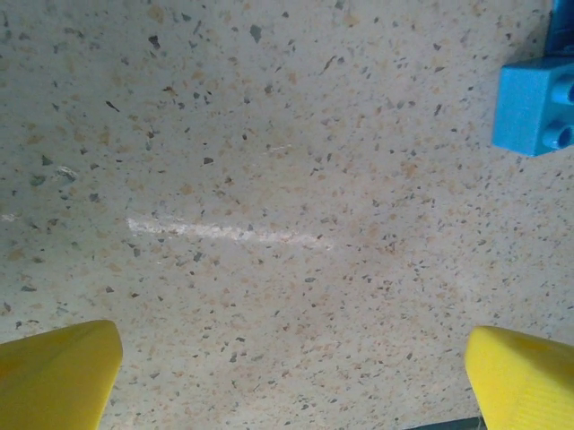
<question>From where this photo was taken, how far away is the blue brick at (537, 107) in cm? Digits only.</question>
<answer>12</answer>
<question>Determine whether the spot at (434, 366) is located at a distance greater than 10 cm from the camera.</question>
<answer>yes</answer>
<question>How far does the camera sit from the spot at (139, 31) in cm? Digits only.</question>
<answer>9</answer>
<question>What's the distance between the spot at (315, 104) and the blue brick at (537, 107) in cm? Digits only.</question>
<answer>8</answer>
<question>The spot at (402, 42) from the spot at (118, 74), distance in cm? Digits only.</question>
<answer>9</answer>
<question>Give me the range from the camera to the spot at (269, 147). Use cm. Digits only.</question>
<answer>11</answer>
